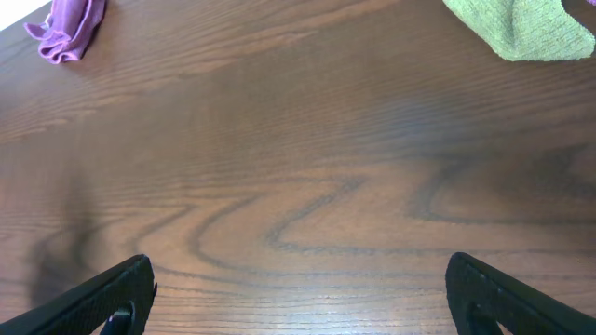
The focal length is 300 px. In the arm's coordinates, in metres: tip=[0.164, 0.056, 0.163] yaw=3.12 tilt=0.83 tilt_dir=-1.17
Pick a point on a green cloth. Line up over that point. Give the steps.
Green cloth: pixel (528, 29)
Where the gripper would land: (383, 269)
Error right in the picture ≈ 0.126 m
Error up in the picture ≈ 0.174 m
Picture right, in the arm's axes = (cos(yaw), sin(yaw)) = (cos(3.12), sin(3.12)) = (-1.000, 0.022)
Picture up, in the arm's axes = (-sin(yaw), cos(yaw)) = (-0.022, -1.000)
Move = error right · picture right + error up · picture up = 0.126 · (-1.000, 0.022) + 0.174 · (-0.022, -1.000) = (-0.130, -0.171) m
New position = tip + move = (0.164, 0.056) + (-0.130, -0.171) = (0.034, -0.115) m
Length of the move = √((-0.130)² + (-0.171)²) = 0.215 m
Lined up to begin with (within 0.02 m)? 0.215 ≥ 0.02, so no
